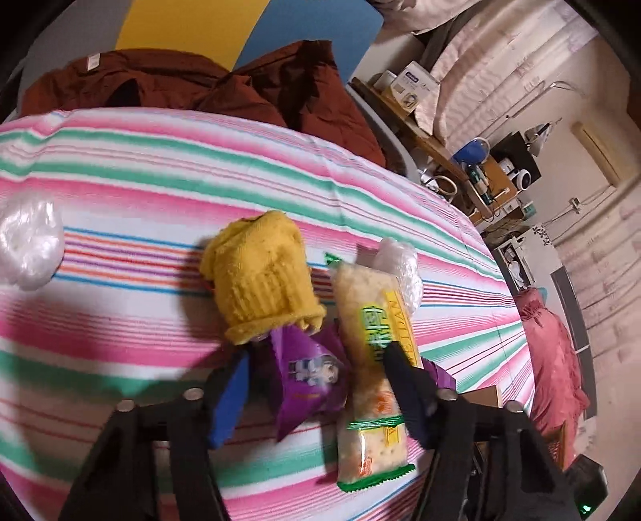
**Question:** Can you tell how far the spot at 462,236 is from the camera?
Options: 71.4 cm | 43.0 cm
**Answer:** 43.0 cm

**Question:** Tell me which of the spot at 427,158 and the spot at 404,456 is more distant from the lens.
Options: the spot at 427,158 | the spot at 404,456
**Answer:** the spot at 427,158

**Question:** camera to the spot at 382,97 distance pls
Options: 20.7 cm | 40.3 cm | 152.7 cm | 78.4 cm
**Answer:** 78.4 cm

**Question:** What distance is the spot at 281,249 from the camera at?
Options: 9.9 cm | 3.2 cm | 17.5 cm | 5.6 cm
**Answer:** 9.9 cm

**Question:** Could you check which is nearer to the camera, the spot at 402,439 or the spot at 434,164?
Options: the spot at 434,164 | the spot at 402,439
**Answer:** the spot at 402,439

**Question:** how far is the spot at 427,158 from the spot at 404,456 in real life
Options: 167.5 cm | 104.5 cm
**Answer:** 104.5 cm

**Question:** How far apart are the spot at 434,164 and the spot at 402,439 in real space, point to point?
Options: 111.0 cm | 74.3 cm | 49.7 cm
**Answer:** 111.0 cm

